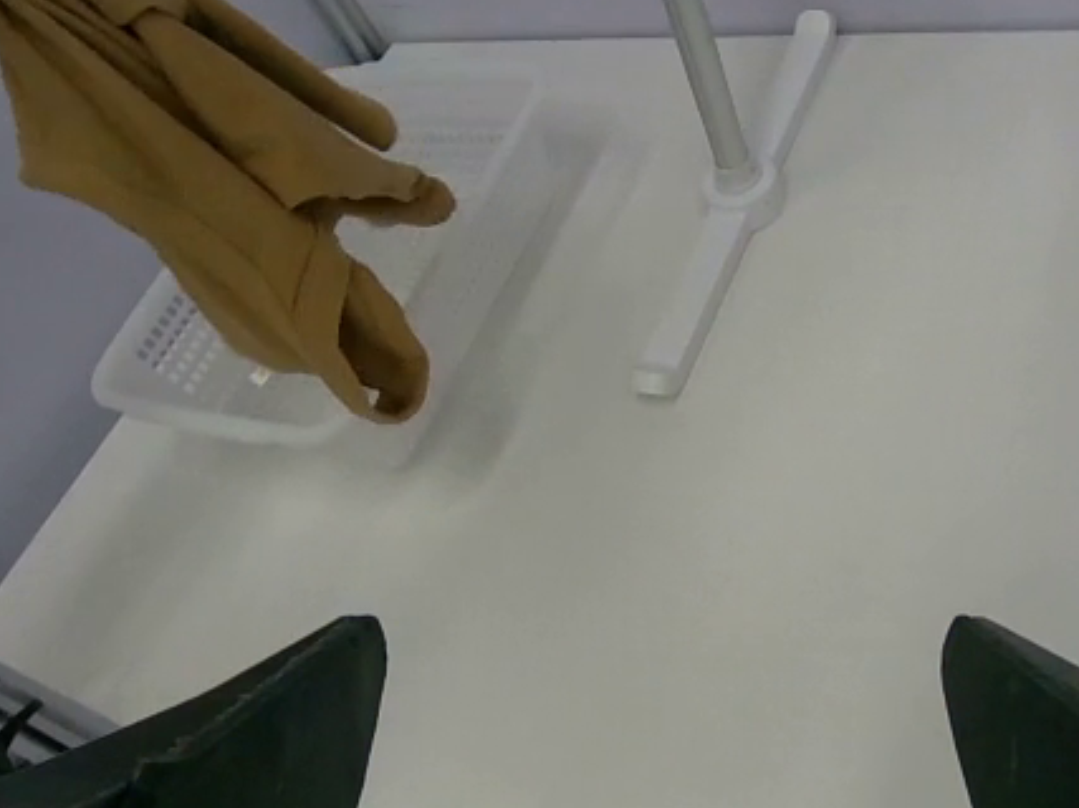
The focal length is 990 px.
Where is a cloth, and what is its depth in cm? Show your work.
Position in the image: (165, 114)
Edges: (141, 235), (272, 39)
Span in the image = sqrt((272 - 141)^2 + (235 - 39)^2) = 236 px
Physical span: about 11.9 cm
Distance from the camera = focal length * physical span / span in the image = 990 * 11.9 / 236 = 49.9 cm
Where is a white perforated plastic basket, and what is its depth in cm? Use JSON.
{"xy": [165, 369], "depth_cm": 75.5}
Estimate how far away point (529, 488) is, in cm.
66.3
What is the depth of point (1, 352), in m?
0.811
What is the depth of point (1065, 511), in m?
0.532
